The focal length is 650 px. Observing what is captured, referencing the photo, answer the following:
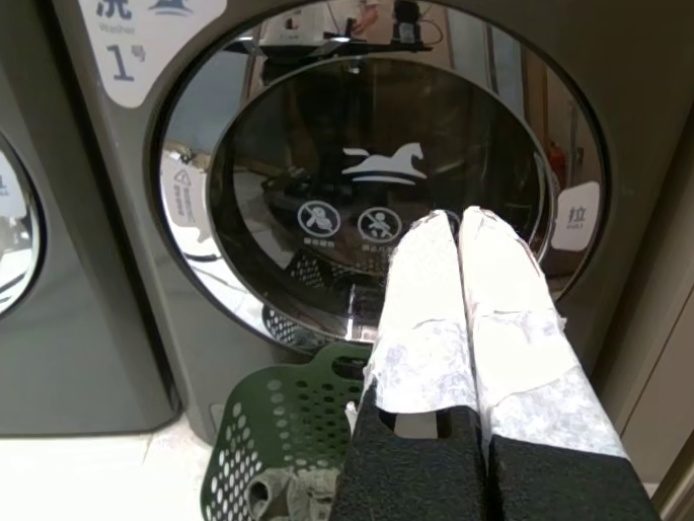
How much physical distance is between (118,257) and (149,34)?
38.5 centimetres

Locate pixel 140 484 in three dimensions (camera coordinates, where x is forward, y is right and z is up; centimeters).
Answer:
(116.4, -35.1, -38.2)

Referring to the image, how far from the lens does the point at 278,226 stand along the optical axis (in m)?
0.822

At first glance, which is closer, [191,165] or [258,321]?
[191,165]

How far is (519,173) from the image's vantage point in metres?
0.742

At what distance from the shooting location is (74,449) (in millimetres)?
1214

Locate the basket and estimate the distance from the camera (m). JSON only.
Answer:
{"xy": [257, 444], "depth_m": 1.019}

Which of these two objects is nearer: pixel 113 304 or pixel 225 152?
pixel 225 152

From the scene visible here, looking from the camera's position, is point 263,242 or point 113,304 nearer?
point 263,242

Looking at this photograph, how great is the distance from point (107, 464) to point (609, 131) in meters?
0.991

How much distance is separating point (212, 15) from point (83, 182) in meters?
0.329

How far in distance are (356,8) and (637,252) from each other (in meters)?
0.516

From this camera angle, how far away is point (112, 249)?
0.943m

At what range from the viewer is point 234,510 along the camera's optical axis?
0.941 m

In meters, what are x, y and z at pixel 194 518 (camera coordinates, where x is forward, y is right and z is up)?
(1.114, -0.250, -0.424)

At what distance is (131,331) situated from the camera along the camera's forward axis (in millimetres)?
1048

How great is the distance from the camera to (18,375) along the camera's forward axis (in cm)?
109.9

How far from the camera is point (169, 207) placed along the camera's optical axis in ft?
2.672
